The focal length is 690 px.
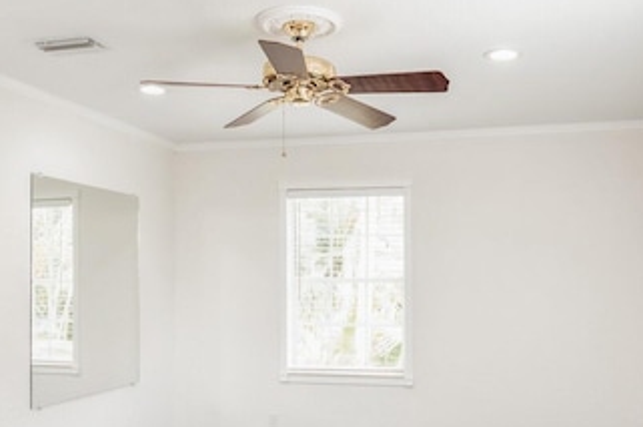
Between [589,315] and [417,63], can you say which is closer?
[417,63]

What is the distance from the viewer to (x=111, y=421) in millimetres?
4856

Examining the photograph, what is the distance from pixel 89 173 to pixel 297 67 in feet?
8.31

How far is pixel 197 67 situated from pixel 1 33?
3.01ft

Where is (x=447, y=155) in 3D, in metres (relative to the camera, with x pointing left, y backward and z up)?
(-0.97, -5.28, 0.43)

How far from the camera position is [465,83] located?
4.03 m

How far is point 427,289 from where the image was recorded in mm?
5215

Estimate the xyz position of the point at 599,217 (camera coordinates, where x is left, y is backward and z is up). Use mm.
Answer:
(-2025, -4926, -33)

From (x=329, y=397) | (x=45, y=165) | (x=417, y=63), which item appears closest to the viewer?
(x=417, y=63)

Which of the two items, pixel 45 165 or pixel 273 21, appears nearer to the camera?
pixel 273 21

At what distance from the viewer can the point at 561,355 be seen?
193 inches

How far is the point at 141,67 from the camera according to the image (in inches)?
151

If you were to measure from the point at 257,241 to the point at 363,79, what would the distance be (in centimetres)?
292

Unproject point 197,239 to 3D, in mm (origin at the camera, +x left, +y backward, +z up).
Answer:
(1015, -5792, -230)

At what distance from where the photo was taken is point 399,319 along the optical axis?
5.33m

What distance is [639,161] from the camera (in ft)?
16.0

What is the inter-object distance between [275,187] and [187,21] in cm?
259

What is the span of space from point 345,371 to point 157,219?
6.30 ft

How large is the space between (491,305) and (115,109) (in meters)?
2.97

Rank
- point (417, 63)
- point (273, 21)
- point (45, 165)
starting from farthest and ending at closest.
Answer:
point (45, 165) > point (417, 63) > point (273, 21)

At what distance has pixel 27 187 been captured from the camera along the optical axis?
13.9ft

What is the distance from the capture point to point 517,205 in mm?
5089

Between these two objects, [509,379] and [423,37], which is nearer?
[423,37]
